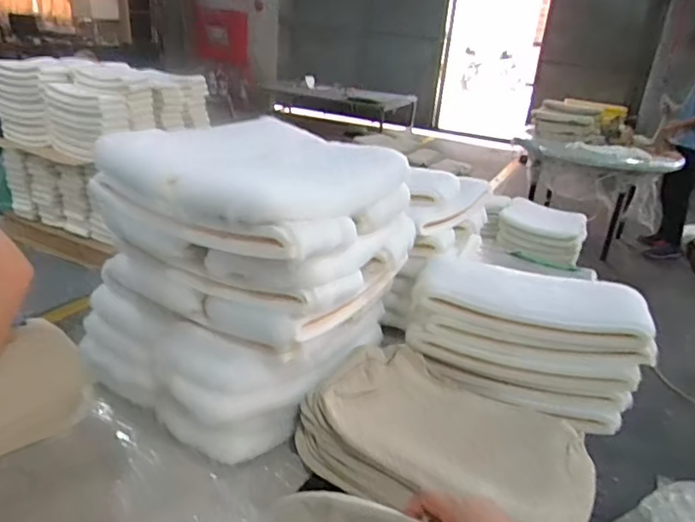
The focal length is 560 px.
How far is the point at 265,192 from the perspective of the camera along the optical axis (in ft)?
3.310

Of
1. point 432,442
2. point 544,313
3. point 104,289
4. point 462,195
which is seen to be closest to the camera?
point 432,442

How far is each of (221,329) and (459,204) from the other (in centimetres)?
75.6

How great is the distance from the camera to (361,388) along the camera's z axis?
104.2 centimetres

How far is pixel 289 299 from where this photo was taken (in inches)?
34.26

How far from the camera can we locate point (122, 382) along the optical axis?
3.576 feet

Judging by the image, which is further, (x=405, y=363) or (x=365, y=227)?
(x=405, y=363)

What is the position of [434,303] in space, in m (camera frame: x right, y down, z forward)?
(0.182, 0.088, 1.158)

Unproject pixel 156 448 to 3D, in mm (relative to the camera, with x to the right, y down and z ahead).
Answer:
(-363, 357, 1059)

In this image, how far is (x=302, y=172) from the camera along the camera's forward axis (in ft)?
3.330

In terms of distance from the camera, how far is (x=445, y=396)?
1.085 metres

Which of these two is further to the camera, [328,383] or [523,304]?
[523,304]

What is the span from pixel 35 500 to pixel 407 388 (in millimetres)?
670

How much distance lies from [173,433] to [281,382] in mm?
254

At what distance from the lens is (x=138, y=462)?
1.043 metres

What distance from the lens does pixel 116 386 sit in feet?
3.617

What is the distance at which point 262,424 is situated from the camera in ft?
3.286

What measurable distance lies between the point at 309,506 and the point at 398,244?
62.2cm

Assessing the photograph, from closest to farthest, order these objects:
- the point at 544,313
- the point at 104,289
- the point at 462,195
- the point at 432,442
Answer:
the point at 432,442 < the point at 104,289 < the point at 544,313 < the point at 462,195

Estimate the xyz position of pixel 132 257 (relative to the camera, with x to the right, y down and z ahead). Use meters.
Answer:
(-0.403, -0.007, 1.041)

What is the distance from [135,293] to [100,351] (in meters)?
0.156

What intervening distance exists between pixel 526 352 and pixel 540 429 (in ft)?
0.728
